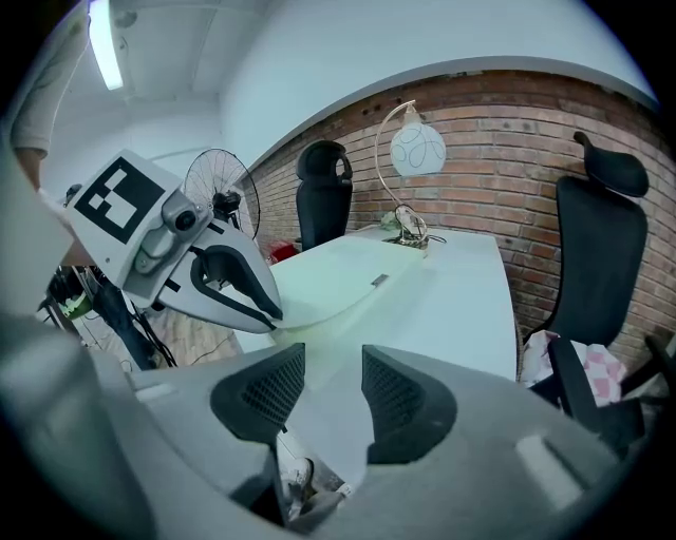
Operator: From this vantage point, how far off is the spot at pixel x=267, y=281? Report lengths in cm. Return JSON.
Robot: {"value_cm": 15.2}
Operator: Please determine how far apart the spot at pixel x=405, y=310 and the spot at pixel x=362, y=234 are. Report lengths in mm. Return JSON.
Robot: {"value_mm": 508}
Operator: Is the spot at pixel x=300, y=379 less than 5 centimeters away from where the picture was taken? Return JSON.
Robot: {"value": false}
